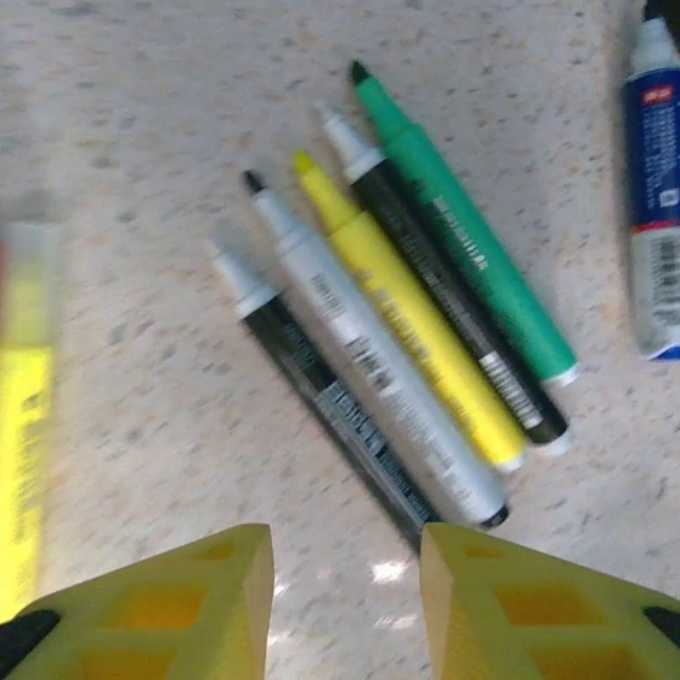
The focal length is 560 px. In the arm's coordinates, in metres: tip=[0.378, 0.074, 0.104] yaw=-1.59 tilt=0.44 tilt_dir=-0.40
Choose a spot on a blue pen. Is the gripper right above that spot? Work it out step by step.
Blue pen: pixel (660, 213)
Spot straight below the gripper: (297, 437)
Error right in the picture ~ 0.119 m
Error up in the picture ~ 0.073 m
Picture right, in the arm's axes = (cos(yaw), sin(yaw)) = (cos(-1.59), sin(-1.59)) = (-0.019, -1.000)
Picture up, in the arm's axes = (-sin(yaw), cos(yaw)) = (1.000, -0.019)
Move = error right * picture right + error up * picture up = 0.119 * (-0.019, -1.000) + 0.073 * (1.000, -0.019) = (0.071, -0.120) m
Target = tip + move = (0.378, 0.074) + (0.071, -0.120) = (0.449, -0.046) m
Length of the move = sqrt(0.071**2 + (-0.120)**2) = 0.139 m
Lined up (within 0.02 m)? 0.139 >= 0.02, so no
